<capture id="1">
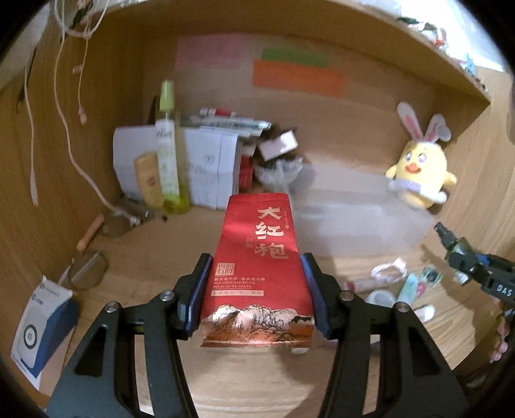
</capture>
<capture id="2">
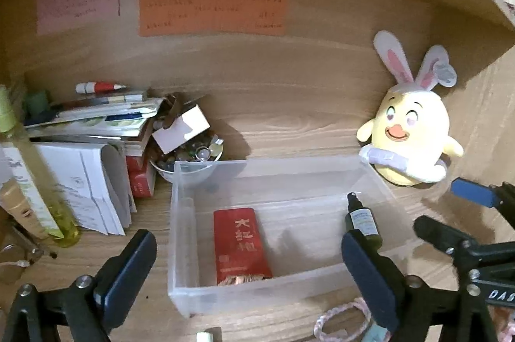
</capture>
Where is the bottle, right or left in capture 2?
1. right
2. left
1.
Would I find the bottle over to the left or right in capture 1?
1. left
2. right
1.
